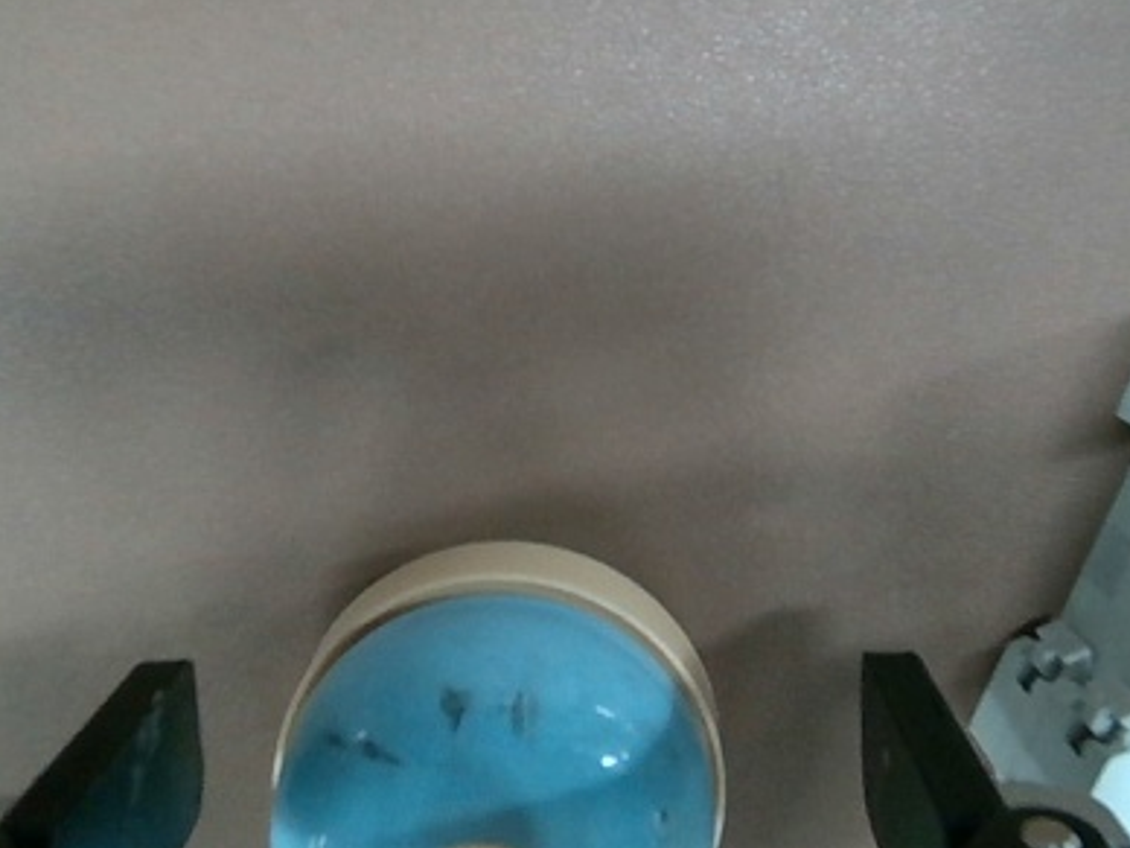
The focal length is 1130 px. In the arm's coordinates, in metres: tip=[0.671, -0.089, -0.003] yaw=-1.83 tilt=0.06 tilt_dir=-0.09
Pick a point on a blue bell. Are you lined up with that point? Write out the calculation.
Blue bell: pixel (499, 759)
Going straight down, the gripper lands at: (529, 677)
Error right in the image ≈ -0.002 m
Error up in the image ≈ 0.003 m
Image right, in the arm's axes = (cos(yaw), sin(yaw)) = (cos(-1.83), sin(-1.83)) = (-0.256, -0.967)
Image up, in the arm's axes = (-sin(yaw), cos(yaw)) = (0.967, -0.256)
Move = error right * image right + error up * image up = -0.002 * (-0.256, -0.967) + 0.003 * (0.967, -0.256) = (0.003, 0.001) m
New position = tip + move = (0.671, -0.089) + (0.003, 0.001) = (0.674, -0.088) m
Distance to move = sqrt(0.003^2 + 0.001^2) = 0.003 m
Lined up (within 0.02 m)? 0.003 < 0.02, so yes
